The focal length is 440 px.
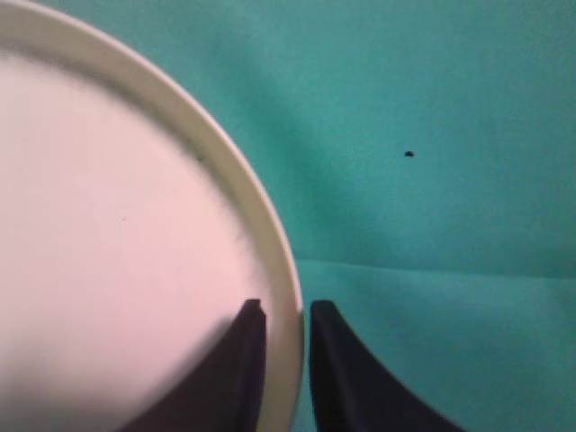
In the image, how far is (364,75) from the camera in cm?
19.5

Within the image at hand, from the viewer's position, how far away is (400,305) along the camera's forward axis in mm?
205

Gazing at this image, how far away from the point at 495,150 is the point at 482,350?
9.6 cm

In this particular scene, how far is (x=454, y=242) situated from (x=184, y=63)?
0.144m

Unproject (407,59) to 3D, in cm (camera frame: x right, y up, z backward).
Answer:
(5.3, 6.3, -19.9)

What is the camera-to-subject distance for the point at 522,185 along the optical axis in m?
0.214

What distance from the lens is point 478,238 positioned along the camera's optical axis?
210 mm

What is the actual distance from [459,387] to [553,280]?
0.230 feet

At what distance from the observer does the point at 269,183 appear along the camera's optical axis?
7.41 inches

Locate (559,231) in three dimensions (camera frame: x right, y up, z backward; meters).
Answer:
(0.132, -0.016, -0.219)

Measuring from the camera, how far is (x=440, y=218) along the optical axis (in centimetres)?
20.6

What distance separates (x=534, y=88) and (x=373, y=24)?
0.278 ft

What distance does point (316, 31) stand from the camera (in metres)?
0.190

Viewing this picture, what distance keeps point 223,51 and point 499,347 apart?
18.8 cm

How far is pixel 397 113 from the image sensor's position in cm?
19.9

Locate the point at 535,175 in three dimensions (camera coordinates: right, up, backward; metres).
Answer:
(0.118, 0.012, -0.215)

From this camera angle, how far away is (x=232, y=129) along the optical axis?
0.184m

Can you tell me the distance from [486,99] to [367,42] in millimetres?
63
